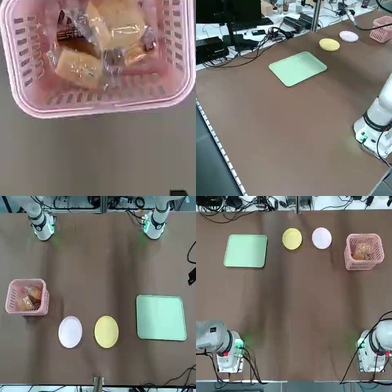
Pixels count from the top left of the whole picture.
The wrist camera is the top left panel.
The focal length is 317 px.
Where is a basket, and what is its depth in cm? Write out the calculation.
Position in the image: (97, 107)
Endpoints: (5, 54), (194, 33)
Apparent size = sqrt((194 - 5)^2 + (54 - 33)^2) = 190 px
True size: about 27.5 cm
Depth = focal length * true size / apparent size = 317 * 27.5 / 190 = 45.9 cm
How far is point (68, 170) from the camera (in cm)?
67.4
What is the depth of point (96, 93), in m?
0.540
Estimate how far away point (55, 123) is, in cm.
65.2
